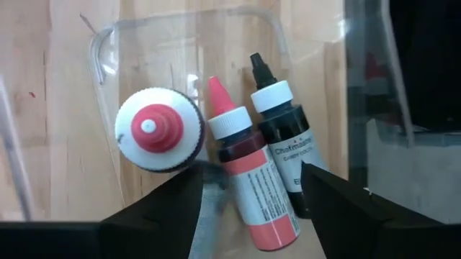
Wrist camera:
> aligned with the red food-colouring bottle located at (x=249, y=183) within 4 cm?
yep
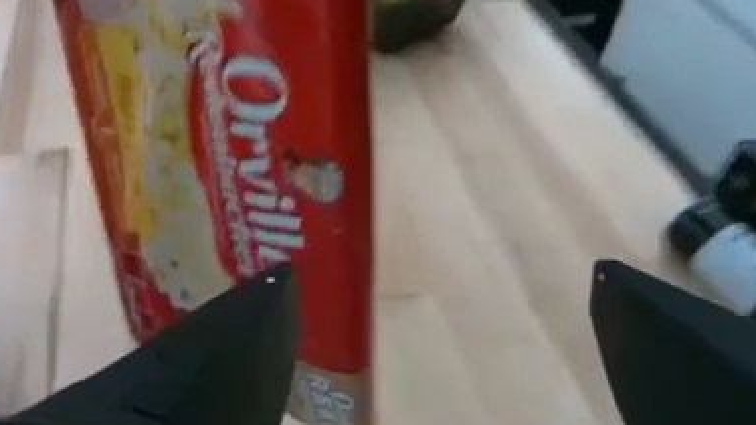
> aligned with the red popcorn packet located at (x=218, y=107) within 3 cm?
nope
